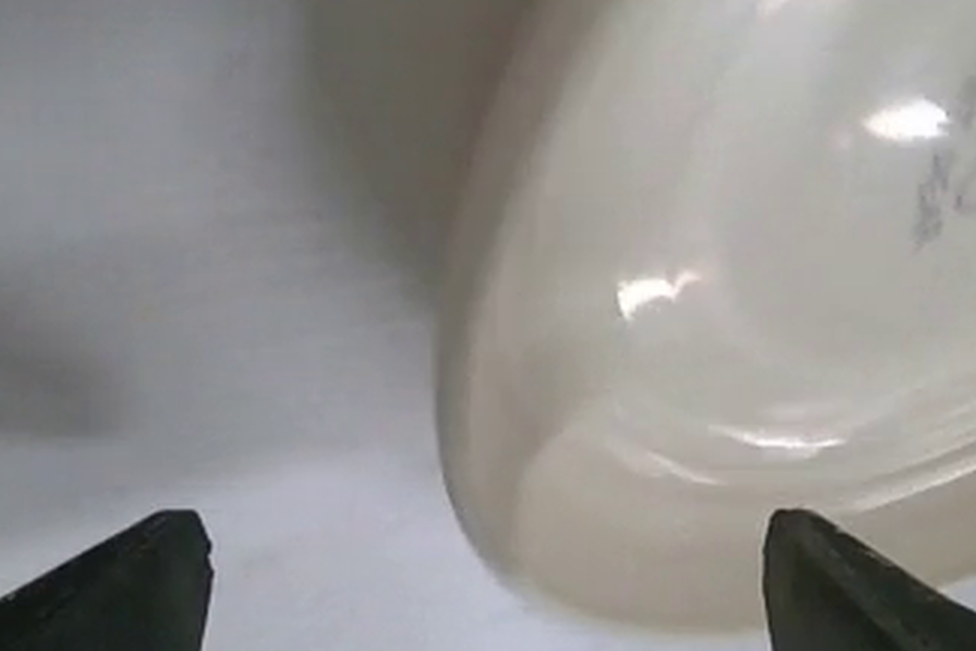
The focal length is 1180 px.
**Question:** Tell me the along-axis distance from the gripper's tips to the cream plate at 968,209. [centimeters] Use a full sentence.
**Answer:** Looking down the gripper's axis, the fingertips are behind the cream plate at 968,209 by 4.9 centimeters.

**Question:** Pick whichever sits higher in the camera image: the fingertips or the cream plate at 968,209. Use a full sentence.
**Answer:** The cream plate at 968,209 is higher in the camera image.

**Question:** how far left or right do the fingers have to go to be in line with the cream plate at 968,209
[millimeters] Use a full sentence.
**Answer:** The lateral move that lines the hand up with the cream plate at 968,209 is 71 millimeters to the right.

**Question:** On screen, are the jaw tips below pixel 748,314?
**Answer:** Yes.

